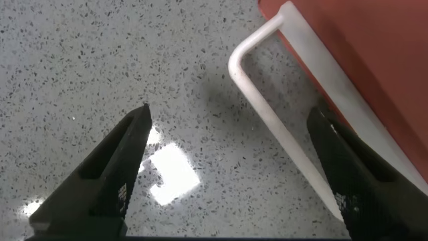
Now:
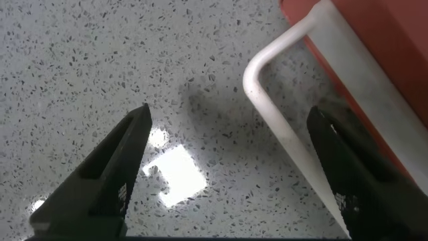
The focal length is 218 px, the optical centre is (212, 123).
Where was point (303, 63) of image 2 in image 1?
[279, 53]
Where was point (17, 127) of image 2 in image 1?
[30, 114]
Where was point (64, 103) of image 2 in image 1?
[74, 92]
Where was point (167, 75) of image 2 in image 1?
[165, 65]
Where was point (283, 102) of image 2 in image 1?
[263, 86]
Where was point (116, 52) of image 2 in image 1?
[119, 46]
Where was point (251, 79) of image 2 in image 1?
[234, 64]
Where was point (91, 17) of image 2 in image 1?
[97, 16]
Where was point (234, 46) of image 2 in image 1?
[221, 40]
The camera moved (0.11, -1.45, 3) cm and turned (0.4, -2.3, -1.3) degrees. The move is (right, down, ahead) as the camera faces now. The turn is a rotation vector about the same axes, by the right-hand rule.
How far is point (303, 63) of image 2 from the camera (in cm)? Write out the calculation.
Match in image 1: (279, 53)
Lens distortion: small
Corrected for the turn = (279, 53) rotated by (-0.4, 2.3, 1.3) degrees = (290, 55)
Shift in x = 290 − 303 = -13 px
Pixels from centre = 290 − 212 = 78 px
Depth = (focal length × move right − pixels from centre × move ahead) / shift = (218 × 0.11 − 78 × 3) / (-13) = (23.98 − 234) / (-13) = -210.02 / (-13) = 16.2 cm
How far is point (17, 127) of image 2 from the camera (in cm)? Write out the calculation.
Match in image 1: (30, 114)
Lens distortion: small
Corrected for the turn = (30, 114) rotated by (-0.4, 2.3, 1.3) degrees = (45, 112)
Shift in x = 45 − 17 = 28 px
Pixels from centre = 45 − 212 = -167 px
Depth = (focal length × move right − pixels from centre × move ahead) / shift = (218 × 0.11 − (-167) × 3) / 28 = (23.98 − (-501)) / 28 = 524.98 / 28 = 18.7 cm
